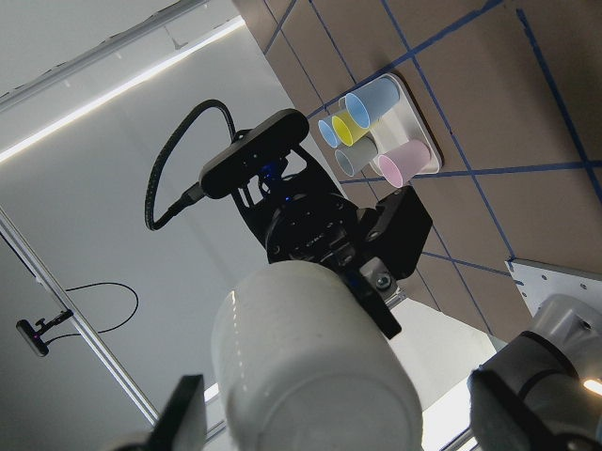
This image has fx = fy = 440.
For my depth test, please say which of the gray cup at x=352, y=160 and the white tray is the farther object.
the gray cup
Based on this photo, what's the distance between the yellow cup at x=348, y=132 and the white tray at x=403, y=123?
roughly 0.133 m
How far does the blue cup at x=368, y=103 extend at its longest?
roughly 0.106 m
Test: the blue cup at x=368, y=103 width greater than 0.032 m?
yes
